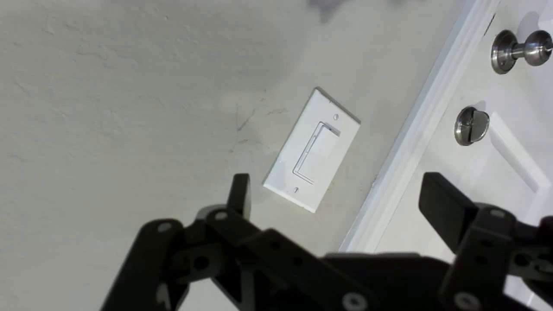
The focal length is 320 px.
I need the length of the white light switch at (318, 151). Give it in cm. 12.5
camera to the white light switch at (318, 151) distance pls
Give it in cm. 36.0
